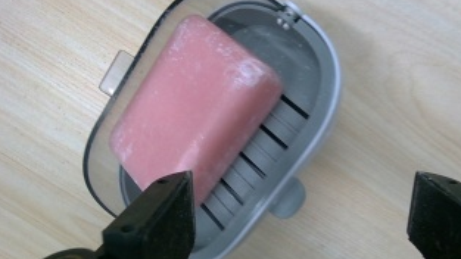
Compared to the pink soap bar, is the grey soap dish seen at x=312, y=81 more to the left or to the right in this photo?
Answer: right
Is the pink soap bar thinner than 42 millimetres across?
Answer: No
